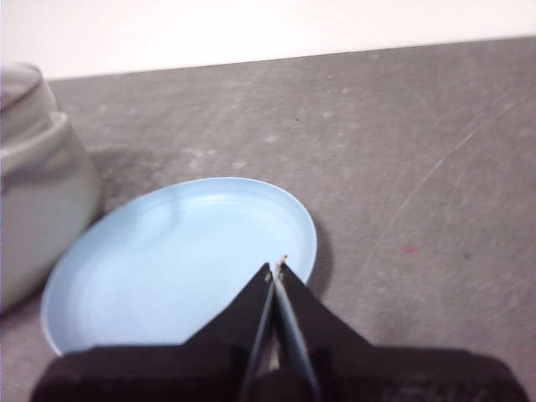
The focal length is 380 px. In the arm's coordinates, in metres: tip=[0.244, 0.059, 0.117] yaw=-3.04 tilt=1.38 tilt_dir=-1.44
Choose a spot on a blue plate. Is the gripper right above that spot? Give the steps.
Blue plate: pixel (164, 263)
Spot straight below the gripper: below the picture
Offset right in the picture ≈ -0.107 m
Offset up in the picture ≈ 0.137 m
Picture right, in the arm's axes = (cos(yaw), sin(yaw)) = (cos(-3.04), sin(-3.04)) = (-0.995, -0.101)
Picture up, in the arm's axes = (-sin(yaw), cos(yaw)) = (0.101, -0.995)
Move = offset right × picture right + offset up × picture up = -0.107 × (-0.995, -0.101) + 0.137 × (0.101, -0.995) = (0.120, -0.126) m
Target = tip + move = (0.244, 0.059) + (0.120, -0.126) = (0.364, -0.067) m
Length of the move = √(0.120² + (-0.126)²) = 0.174 m
Lined up (within 0.02 m)? 0.174 ≥ 0.02, so no
